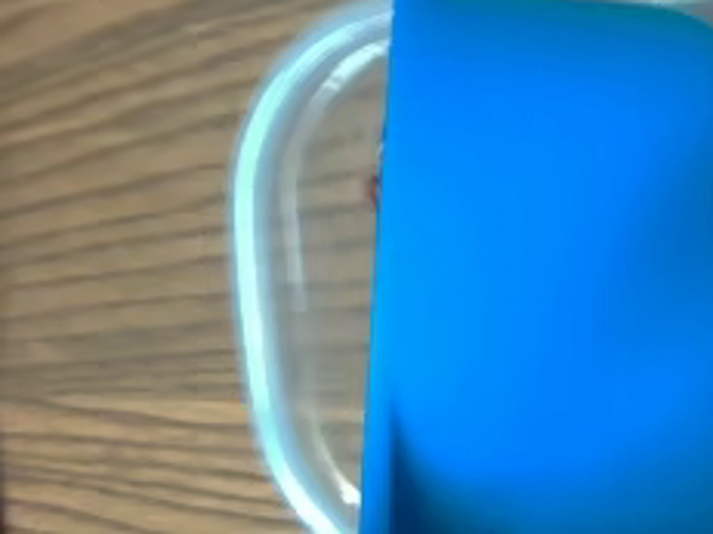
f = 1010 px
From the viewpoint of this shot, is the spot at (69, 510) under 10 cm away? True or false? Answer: false
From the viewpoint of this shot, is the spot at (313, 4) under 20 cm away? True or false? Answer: false
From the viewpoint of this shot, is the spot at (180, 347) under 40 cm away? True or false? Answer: true
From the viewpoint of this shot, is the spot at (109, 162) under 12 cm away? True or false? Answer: false
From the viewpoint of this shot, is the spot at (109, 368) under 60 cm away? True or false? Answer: true
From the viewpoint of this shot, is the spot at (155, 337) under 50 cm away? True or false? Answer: true
